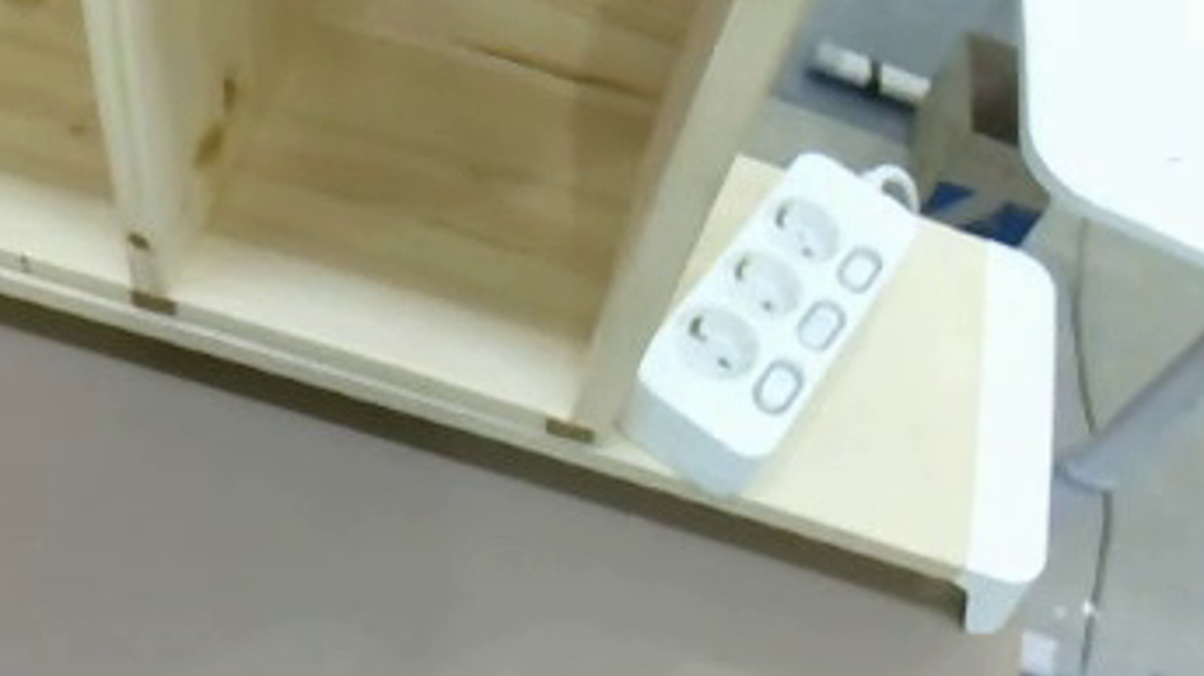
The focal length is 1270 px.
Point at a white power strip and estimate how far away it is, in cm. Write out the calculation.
Position in the image: (743, 355)
Endpoints: (711, 267), (837, 355)
Size in pixels = sqrt((837 - 711)^2 + (355 - 267)^2) = 154 px
Actual size ≈ 7.0 cm
Depth = focal length * actual size / size in pixels = 1270 * 7.0 / 154 = 57.7 cm
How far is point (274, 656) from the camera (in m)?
0.55
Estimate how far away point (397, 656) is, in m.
0.55
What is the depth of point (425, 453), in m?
0.59
